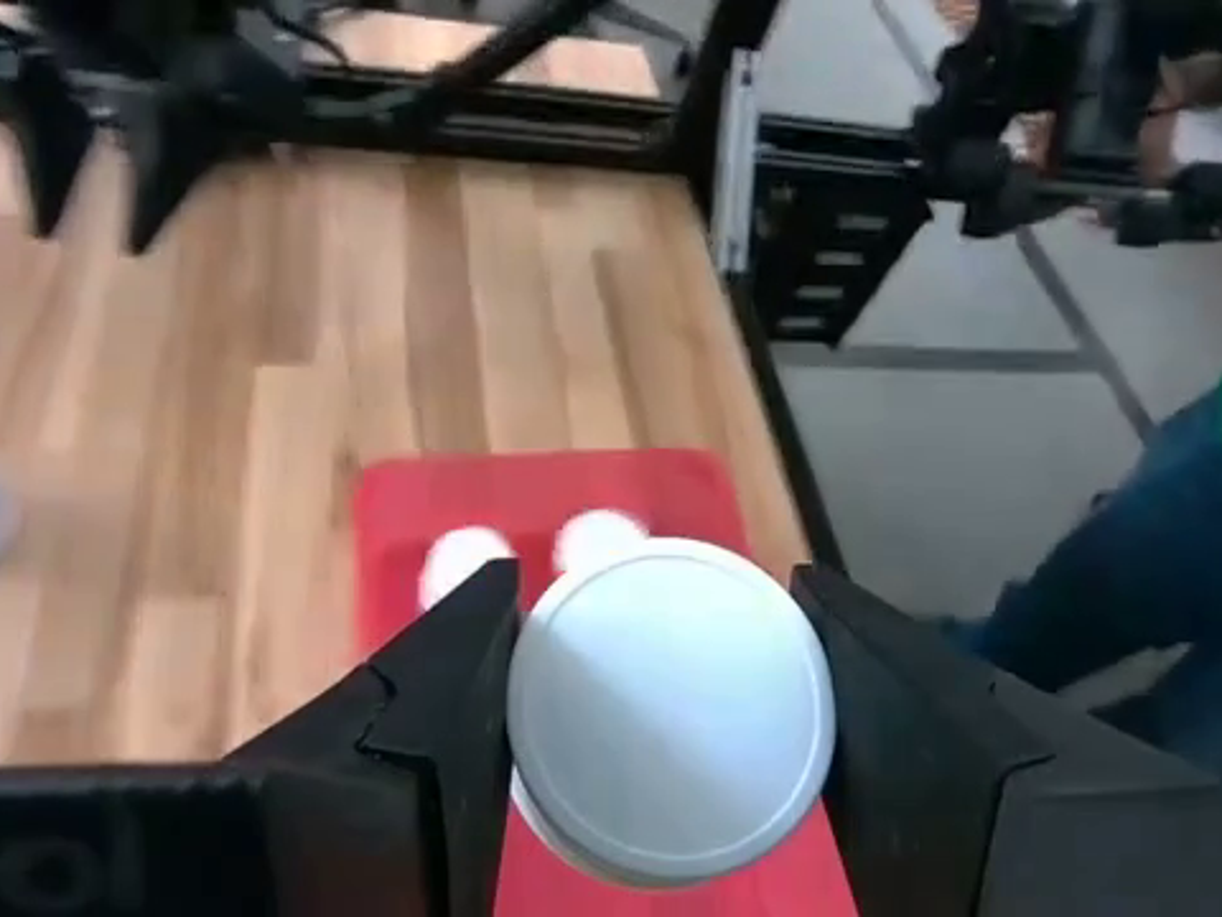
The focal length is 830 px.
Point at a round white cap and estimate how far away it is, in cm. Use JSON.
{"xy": [670, 709], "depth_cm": 8.6}
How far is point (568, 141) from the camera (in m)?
0.634
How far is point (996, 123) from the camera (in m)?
0.633
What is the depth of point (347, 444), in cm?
46.4
